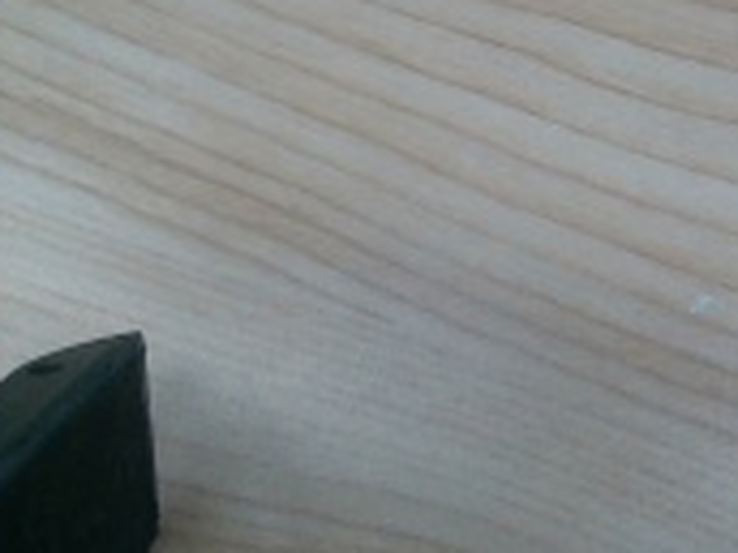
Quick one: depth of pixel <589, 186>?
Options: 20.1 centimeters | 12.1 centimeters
12.1 centimeters
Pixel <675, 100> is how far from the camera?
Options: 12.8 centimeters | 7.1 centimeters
12.8 centimeters
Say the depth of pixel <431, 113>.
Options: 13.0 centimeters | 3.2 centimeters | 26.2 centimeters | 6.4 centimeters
13.0 centimeters
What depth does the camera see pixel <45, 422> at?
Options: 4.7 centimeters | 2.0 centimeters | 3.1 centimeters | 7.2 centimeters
7.2 centimeters
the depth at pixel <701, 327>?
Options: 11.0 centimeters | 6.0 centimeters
11.0 centimeters
